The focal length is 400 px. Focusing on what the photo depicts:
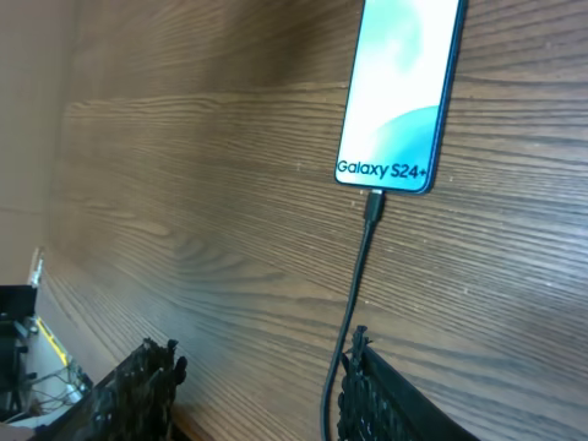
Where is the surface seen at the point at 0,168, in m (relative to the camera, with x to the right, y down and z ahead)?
(-0.542, -0.096, 0.690)

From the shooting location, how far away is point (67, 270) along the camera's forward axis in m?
0.669

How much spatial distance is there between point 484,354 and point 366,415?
0.633ft

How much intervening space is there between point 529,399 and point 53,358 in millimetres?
2982

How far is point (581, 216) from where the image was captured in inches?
8.62

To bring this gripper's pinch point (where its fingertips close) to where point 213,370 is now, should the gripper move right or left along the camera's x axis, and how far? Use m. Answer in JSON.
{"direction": "left", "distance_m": 0.074}

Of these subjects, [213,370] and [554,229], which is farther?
[213,370]

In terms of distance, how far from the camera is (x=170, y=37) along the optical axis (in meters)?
0.509

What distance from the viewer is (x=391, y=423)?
2.64 inches

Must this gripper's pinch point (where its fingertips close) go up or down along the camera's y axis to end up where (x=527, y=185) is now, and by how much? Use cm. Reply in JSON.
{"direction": "up", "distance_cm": 5.4}

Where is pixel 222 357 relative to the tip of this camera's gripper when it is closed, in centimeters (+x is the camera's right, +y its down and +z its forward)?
(-6.4, 10.1, 29.6)

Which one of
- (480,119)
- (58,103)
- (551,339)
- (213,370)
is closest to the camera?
(551,339)

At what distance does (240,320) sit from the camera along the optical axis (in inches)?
14.86

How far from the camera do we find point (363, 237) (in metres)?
0.297

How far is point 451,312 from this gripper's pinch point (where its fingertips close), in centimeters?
19.5

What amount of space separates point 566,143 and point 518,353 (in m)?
0.118

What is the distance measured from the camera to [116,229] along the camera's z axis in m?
0.562

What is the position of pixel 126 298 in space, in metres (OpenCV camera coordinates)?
(-0.228, 0.106, 0.526)

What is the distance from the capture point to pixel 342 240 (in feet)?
1.024

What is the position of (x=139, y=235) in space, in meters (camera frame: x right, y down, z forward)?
(-0.207, 0.021, 0.517)

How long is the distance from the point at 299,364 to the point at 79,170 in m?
0.561

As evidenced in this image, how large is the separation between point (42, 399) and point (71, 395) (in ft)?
1.667

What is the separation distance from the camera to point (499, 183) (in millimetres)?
245

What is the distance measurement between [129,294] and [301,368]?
302 millimetres

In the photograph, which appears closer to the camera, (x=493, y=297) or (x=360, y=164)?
(x=493, y=297)

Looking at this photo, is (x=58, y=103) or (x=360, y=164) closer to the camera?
(x=360, y=164)

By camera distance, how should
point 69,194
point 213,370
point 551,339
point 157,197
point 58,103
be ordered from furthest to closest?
1. point 58,103
2. point 69,194
3. point 157,197
4. point 213,370
5. point 551,339
